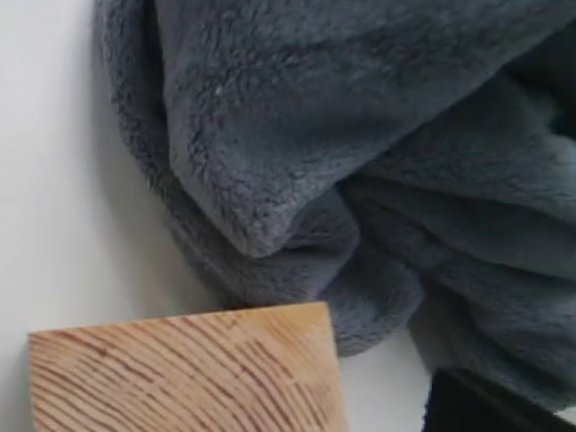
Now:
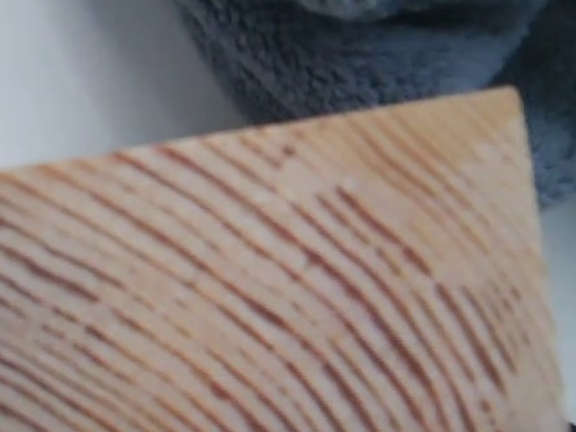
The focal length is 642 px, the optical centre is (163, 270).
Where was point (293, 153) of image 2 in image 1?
[236, 323]
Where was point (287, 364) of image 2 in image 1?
[232, 414]
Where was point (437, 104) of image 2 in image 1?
[293, 307]
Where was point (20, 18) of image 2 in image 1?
[71, 217]
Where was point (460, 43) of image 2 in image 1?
[315, 263]
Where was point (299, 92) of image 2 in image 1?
[234, 280]
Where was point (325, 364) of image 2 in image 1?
[248, 415]
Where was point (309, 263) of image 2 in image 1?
[242, 370]
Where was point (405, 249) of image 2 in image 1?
[281, 366]
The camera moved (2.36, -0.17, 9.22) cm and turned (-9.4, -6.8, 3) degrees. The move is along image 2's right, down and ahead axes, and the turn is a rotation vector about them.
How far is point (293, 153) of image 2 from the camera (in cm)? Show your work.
Match in image 1: (236, 323)
Lens distortion: small
With the camera's turn undone = (236, 323) rotated by (9.4, 6.8, -3) degrees = (315, 211)
Disparity in y = 211 − 153 = 58 px
Pixels from centre = 211 − 270 = -59 px
Depth = (focal length × move down − pixels from centre × move ahead) / disparity = (642 × (-0.17) − (-59) × 9.22) / 58 = (-109.14 − (-543.98)) / 58 = 434.84 / 58 = 7.5 cm
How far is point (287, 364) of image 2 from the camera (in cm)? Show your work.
Match in image 1: (232, 414)
Lens distortion: small
With the camera's turn undone = (232, 414) rotated by (9.4, 6.8, -3) degrees = (313, 302)
Disparity in y = 302 − 364 = -62 px
Pixels from centre = 302 − 270 = 32 px
Depth = (focal length × move down − pixels from centre × move ahead) / disparity = (642 × (-0.17) − 32 × 9.22) / (-62) = (-109.14 − 295.04) / (-62) = -404.18 / (-62) = 6.5 cm
